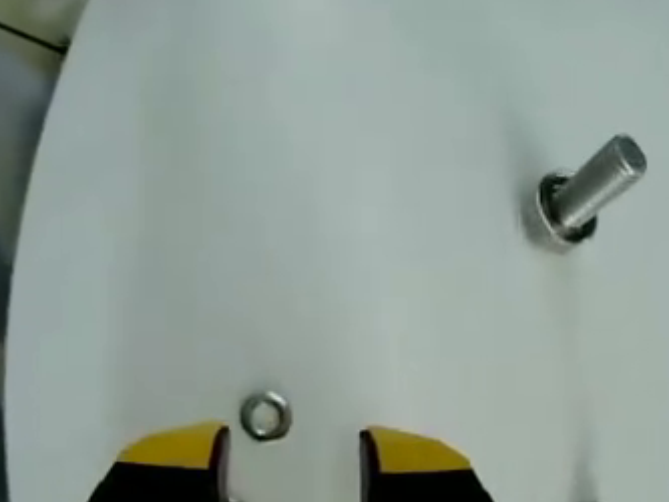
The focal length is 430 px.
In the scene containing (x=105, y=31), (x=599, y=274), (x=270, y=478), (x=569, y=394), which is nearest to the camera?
(x=270, y=478)

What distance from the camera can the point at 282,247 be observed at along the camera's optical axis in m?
0.17

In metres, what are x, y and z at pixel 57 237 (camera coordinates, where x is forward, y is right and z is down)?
(0.161, -0.122, -0.006)

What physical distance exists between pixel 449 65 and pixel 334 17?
0.07 meters

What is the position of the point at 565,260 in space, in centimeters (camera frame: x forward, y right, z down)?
(18.2, 11.0, 0.4)

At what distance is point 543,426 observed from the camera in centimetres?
15.5

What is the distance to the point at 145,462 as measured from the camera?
7.7 cm

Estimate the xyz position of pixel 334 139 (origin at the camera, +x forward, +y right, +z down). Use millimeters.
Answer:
(191, 1, -51)

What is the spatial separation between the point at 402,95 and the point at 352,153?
0.153 feet

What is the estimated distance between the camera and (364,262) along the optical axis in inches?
6.77

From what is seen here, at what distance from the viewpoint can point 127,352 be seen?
0.489 feet

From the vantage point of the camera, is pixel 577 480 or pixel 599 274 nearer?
pixel 577 480

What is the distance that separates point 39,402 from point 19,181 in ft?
0.40

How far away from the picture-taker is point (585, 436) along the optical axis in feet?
0.51

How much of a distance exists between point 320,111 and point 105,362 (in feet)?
0.48

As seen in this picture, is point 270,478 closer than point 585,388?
Yes

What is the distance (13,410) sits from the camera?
0.13m

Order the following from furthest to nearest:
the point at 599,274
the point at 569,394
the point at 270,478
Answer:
the point at 599,274
the point at 569,394
the point at 270,478

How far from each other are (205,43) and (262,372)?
0.17 metres

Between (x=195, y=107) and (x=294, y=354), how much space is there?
0.411ft

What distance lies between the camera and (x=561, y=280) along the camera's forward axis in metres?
0.18

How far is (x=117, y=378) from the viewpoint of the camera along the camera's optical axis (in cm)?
14.5

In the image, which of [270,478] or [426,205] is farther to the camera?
[426,205]
